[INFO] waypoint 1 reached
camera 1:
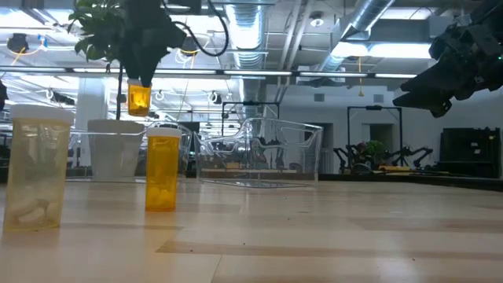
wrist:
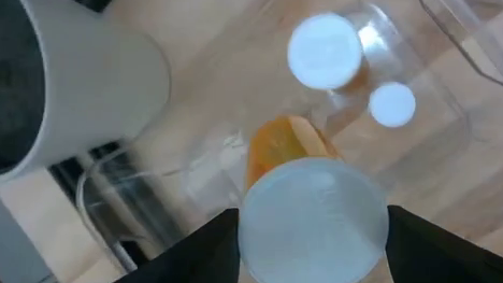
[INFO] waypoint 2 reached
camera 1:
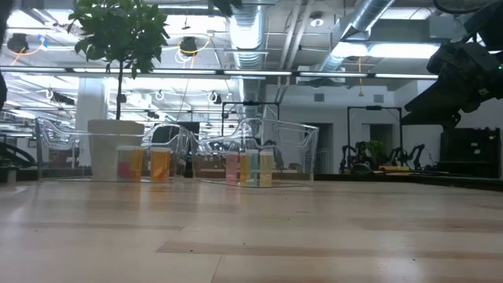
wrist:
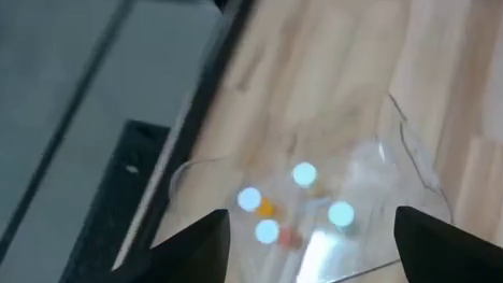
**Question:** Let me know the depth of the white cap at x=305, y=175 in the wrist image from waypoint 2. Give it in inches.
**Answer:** roughly 15.0 inches

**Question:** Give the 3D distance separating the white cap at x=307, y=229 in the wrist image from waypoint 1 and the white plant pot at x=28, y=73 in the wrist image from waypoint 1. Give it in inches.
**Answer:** roughly 7.8 inches

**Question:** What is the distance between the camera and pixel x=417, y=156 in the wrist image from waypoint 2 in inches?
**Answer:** roughly 15.8 inches

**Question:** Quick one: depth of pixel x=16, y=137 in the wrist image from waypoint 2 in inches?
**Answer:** roughly 76.9 inches

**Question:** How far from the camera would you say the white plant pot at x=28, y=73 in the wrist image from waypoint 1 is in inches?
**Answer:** roughly 8.6 inches

